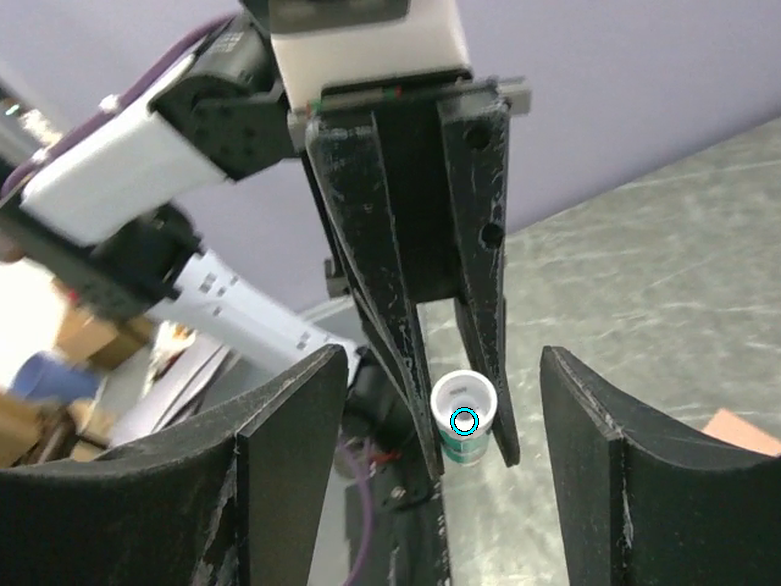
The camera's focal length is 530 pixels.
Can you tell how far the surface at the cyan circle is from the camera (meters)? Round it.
The depth at the surface at the cyan circle is 0.16 m.

